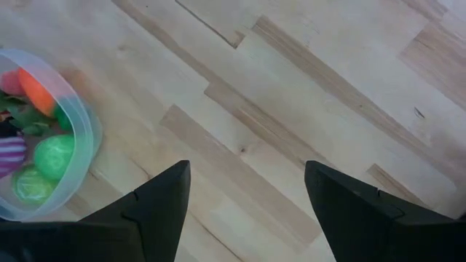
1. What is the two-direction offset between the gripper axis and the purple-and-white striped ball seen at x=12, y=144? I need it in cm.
Left by 24.5 cm / down by 4.6 cm.
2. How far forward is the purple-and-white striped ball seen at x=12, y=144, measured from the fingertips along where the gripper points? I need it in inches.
5.2 in.
